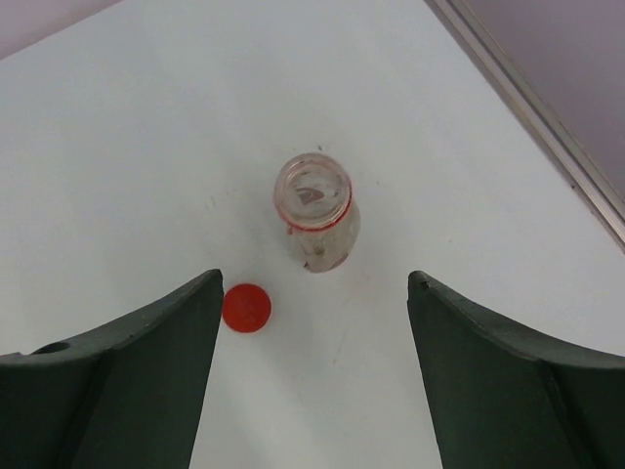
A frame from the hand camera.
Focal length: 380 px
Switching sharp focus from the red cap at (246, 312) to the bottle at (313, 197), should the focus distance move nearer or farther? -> Nearer
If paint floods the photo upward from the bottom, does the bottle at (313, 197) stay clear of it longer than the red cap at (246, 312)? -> Yes
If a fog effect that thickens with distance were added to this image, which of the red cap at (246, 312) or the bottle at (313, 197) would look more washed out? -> The red cap
